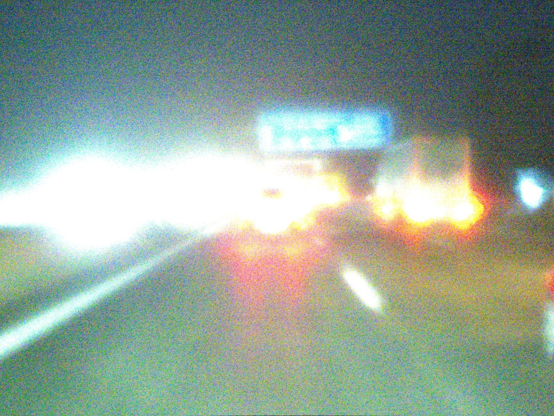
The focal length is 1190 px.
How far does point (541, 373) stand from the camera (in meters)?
10.0

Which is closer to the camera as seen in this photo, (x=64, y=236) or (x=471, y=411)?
(x=471, y=411)

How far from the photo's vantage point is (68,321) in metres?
13.7

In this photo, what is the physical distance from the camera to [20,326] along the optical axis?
13.1 meters

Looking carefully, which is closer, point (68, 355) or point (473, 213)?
point (68, 355)

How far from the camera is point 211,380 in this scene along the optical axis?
9354 millimetres

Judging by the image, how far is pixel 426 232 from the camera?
5126 cm

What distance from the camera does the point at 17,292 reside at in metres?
15.7

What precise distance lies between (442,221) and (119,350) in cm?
4083

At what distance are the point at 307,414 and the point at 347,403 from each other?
0.53 meters

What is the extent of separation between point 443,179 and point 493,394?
42517 millimetres

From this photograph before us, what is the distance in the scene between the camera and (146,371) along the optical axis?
9.84 meters

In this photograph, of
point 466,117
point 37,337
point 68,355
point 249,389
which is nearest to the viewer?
point 249,389

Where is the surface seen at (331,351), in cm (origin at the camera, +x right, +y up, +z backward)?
(51, -132, -1101)

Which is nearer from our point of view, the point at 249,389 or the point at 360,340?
the point at 249,389

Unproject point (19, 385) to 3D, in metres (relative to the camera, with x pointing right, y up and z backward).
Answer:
(-1.99, -1.36, -9.20)

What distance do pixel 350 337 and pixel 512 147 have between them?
3976 centimetres

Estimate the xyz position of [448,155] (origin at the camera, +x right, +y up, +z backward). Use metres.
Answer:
(7.38, 2.25, -50.97)

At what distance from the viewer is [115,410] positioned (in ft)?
26.8

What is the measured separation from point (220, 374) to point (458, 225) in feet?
139

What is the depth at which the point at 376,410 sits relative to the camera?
818cm

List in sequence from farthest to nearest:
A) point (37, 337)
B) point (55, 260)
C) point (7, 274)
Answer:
point (55, 260) → point (7, 274) → point (37, 337)

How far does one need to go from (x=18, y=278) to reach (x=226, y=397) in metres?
8.65
